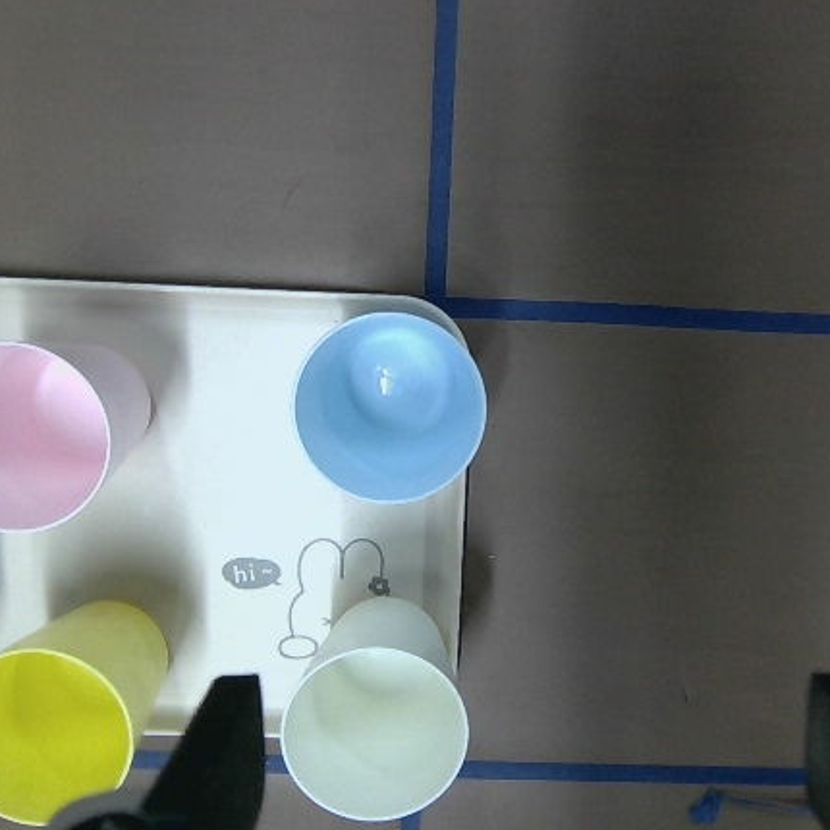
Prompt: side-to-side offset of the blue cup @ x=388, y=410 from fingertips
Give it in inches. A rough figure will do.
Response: 2 in to the left.

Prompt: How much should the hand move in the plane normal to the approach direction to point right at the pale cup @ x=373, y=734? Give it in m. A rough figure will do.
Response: You'd move 0.06 m to the left and 0.15 m down.

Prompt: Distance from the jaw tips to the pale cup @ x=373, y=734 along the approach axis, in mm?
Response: 254 mm ahead.

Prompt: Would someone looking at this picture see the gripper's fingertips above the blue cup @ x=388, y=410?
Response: Nope.

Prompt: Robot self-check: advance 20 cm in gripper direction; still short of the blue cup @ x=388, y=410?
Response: yep

